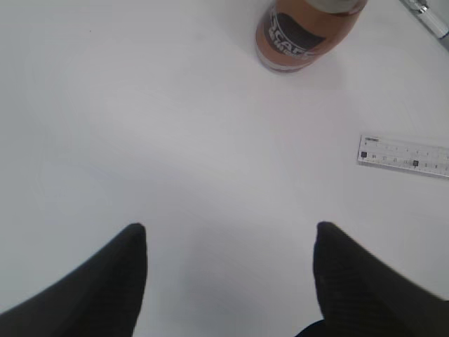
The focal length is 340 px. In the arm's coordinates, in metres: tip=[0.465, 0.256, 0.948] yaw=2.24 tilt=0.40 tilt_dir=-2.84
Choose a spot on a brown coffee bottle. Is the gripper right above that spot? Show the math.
Brown coffee bottle: at (302, 36)
Where the gripper would land: (196, 193)
Offset right in the image ≈ 0.063 m
Offset up in the image ≈ 0.112 m
Image right, in the arm's axes = (cos(yaw), sin(yaw)) = (cos(2.24), sin(2.24)) = (-0.620, 0.784)
Image up, in the arm's axes = (-sin(yaw), cos(yaw)) = (-0.784, -0.620)
Move = offset right × image right + offset up × image up = 0.063 × (-0.620, 0.784) + 0.112 × (-0.784, -0.620) = (-0.127, -0.020) m
Goal = tip + move = (0.465, 0.256) + (-0.127, -0.020) = (0.338, 0.236) m
Length of the move = √((-0.127)² + (-0.020)²) = 0.129 m
Lined up (within 0.02 m)? 0.129 ≥ 0.02, so no
